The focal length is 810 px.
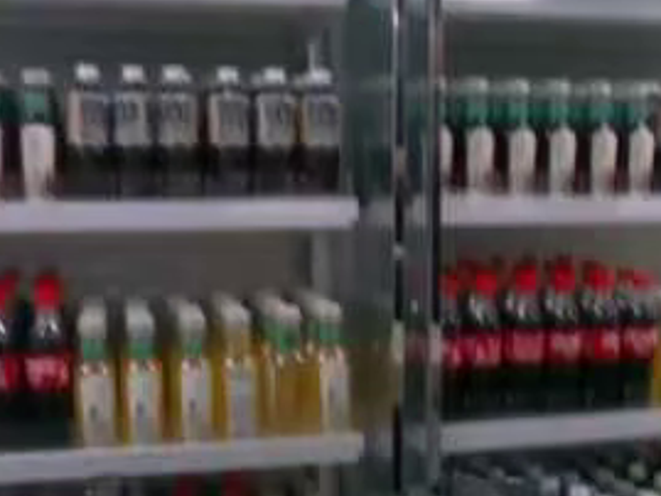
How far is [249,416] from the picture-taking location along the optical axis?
85.4 centimetres

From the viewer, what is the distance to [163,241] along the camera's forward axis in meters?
1.069

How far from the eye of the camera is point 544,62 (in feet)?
4.088

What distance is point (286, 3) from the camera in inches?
37.51

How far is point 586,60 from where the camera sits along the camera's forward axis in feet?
4.148

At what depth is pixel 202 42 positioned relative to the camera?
1092 millimetres

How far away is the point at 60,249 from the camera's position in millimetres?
1037

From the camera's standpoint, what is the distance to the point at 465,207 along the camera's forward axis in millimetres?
936
